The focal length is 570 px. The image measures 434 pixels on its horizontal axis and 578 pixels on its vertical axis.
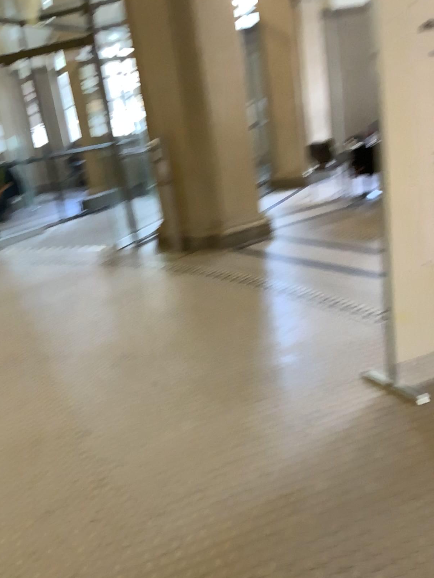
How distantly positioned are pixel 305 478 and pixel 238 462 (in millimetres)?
332

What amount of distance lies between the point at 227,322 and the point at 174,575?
8.14 feet

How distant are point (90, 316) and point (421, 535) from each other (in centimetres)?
353

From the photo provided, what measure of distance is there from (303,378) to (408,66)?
5.60 feet

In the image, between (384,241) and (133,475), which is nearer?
(133,475)

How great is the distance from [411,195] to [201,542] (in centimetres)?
184

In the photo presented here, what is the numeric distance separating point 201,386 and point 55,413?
2.78ft

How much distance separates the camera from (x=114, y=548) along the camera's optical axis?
7.08ft

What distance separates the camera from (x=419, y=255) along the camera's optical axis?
2.86 m

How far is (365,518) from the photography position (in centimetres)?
210

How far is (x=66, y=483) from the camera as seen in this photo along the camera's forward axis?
8.55 ft

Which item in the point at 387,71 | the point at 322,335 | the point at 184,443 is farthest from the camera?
the point at 322,335

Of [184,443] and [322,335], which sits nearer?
[184,443]

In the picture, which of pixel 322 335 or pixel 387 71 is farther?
pixel 322 335

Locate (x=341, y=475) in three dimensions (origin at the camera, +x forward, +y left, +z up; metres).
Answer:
(2.36, -0.52, -0.78)

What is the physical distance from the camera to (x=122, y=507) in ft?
7.80

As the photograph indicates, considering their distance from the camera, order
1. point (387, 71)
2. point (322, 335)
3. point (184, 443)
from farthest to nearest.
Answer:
point (322, 335), point (184, 443), point (387, 71)

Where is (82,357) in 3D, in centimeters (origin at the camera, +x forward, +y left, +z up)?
(408, 95, -49)

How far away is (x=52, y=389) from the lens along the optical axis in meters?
3.63

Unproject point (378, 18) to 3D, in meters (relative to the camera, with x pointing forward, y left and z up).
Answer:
(2.52, -0.71, 1.19)

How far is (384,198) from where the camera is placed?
2733mm

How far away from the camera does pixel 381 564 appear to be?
1886 mm

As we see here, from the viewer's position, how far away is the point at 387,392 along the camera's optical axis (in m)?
2.97
